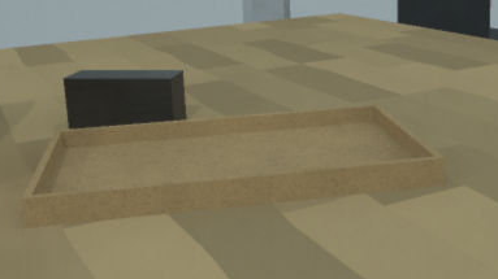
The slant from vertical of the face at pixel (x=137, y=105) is 0°.
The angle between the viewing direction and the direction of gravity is 73°.
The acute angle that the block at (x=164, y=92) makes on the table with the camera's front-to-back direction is 76°.
